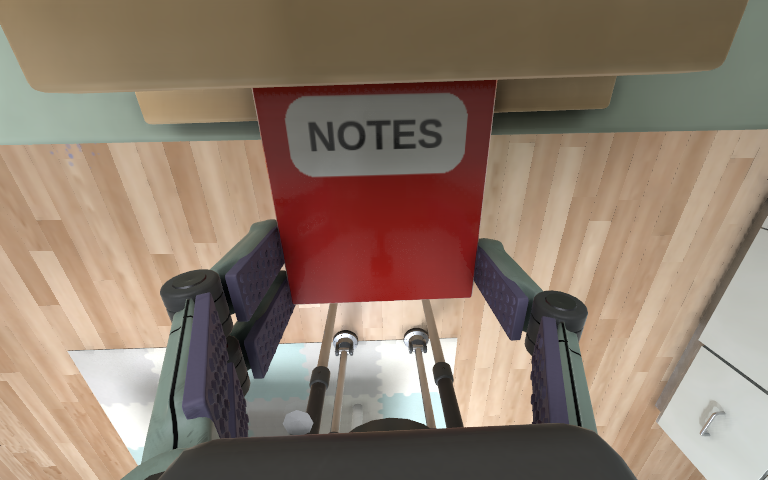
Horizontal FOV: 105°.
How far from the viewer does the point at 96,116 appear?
0.139m

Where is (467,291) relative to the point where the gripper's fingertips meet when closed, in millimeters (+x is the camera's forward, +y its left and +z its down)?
(7, -40, 9)

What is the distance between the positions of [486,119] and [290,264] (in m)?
0.097

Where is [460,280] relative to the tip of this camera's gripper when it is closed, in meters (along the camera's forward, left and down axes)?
(0.004, -0.036, 0.004)

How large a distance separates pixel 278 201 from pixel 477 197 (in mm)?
79

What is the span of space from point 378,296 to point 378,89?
8.6 centimetres

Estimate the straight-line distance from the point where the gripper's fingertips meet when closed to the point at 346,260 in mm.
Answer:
16

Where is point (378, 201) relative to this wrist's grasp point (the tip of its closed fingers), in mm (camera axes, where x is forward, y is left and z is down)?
(-12, 1, -30)

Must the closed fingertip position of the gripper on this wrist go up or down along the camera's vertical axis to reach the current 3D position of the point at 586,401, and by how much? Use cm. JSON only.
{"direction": "down", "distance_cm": 2.2}

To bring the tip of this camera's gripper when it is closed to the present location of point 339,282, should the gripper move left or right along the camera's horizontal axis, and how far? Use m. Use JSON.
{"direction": "left", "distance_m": 0.019}

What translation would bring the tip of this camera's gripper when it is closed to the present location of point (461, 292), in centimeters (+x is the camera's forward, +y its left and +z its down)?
(0.7, -3.7, 1.0)

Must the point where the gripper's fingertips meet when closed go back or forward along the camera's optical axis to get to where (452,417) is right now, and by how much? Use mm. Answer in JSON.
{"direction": "forward", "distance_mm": 462}

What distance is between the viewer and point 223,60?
0.202 ft

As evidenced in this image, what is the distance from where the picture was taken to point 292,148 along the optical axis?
0.361 ft

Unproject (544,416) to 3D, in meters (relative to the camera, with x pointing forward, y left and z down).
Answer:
(0.065, -0.035, 0.038)

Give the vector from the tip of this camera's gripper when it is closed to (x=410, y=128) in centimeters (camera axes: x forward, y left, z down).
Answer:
(-2.4, -1.1, -5.5)

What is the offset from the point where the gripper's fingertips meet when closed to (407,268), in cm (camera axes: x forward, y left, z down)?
(0.1, -1.2, -0.2)

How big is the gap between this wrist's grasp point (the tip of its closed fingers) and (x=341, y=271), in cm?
1.8

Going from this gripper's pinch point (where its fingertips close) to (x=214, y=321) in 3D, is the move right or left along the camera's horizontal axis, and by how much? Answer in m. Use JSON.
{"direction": "left", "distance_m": 0.042}

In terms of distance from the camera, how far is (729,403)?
103.1 centimetres
